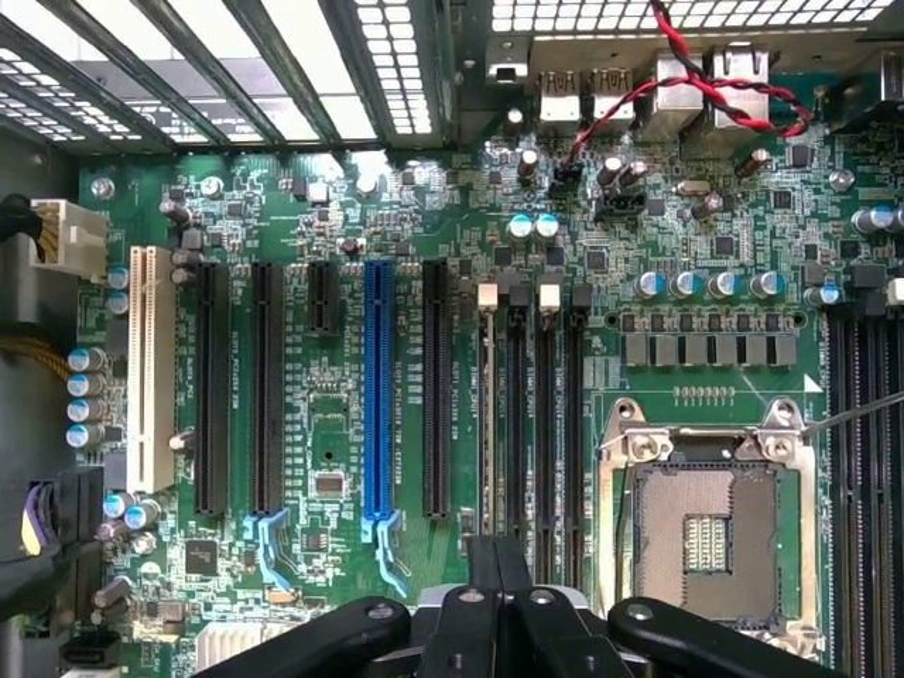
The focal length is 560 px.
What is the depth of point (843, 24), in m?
0.163
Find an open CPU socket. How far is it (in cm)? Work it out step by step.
Location: (702, 537)
Endpoints: (598, 527), (815, 527)
Apparent size = 815 - 598 = 217 px
True size ≈ 7.7 cm
Distance from the camera = focal length × true size / apparent size = 560 × 7.7 / 217 = 19.9 cm
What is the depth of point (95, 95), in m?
0.165
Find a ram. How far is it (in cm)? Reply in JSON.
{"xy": [490, 425], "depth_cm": 19.6}
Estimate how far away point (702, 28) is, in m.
0.164
